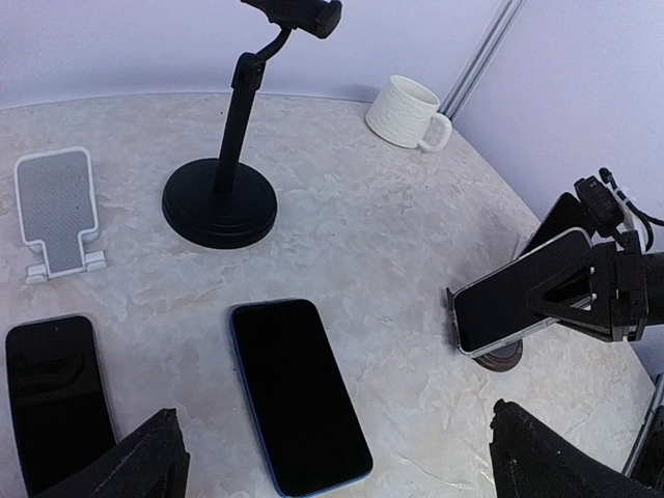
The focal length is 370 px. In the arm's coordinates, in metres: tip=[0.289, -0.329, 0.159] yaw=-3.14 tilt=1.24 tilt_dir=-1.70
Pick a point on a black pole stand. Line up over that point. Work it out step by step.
Black pole stand: pixel (218, 201)
Going straight down, the gripper lands at: (252, 484)
Offset right in the image ≈ -0.063 m
Offset up in the image ≈ 0.225 m
Image right, in the arm's axes = (cos(yaw), sin(yaw)) = (cos(-3.14), sin(-3.14)) = (-1.000, -0.002)
Image up, in the arm's axes = (-sin(yaw), cos(yaw)) = (0.002, -1.000)
Move = offset right × image right + offset up × image up = -0.063 × (-1.000, -0.002) + 0.225 × (0.002, -1.000) = (0.063, -0.225) m
Goal = tip + move = (0.289, -0.329) + (0.063, -0.225) = (0.352, -0.554) m
Distance to move = √(0.063² + (-0.225)²) = 0.234 m
Lined up before moving (within 0.02 m)? 0.234 ≥ 0.02, so no
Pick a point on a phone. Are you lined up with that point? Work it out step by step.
Phone: pixel (307, 424)
Going straight down, the gripper lands at: (252, 484)
Offset right in the image ≈ 0.033 m
Offset up in the image ≈ 0.045 m
Image right, in the arm's axes = (cos(yaw), sin(yaw)) = (cos(-3.14), sin(-3.14)) = (-1.000, -0.002)
Image up, in the arm's axes = (-sin(yaw), cos(yaw)) = (0.002, -1.000)
Move = offset right × image right + offset up × image up = 0.033 × (-1.000, -0.002) + 0.045 × (0.002, -1.000) = (-0.033, -0.045) m
Goal = tip + move = (0.289, -0.329) + (-0.033, -0.045) = (0.256, -0.374) m
Distance to move = √((-0.033)² + (-0.045)²) = 0.056 m
Lined up (within 0.02 m)? 0.056 ≥ 0.02, so no
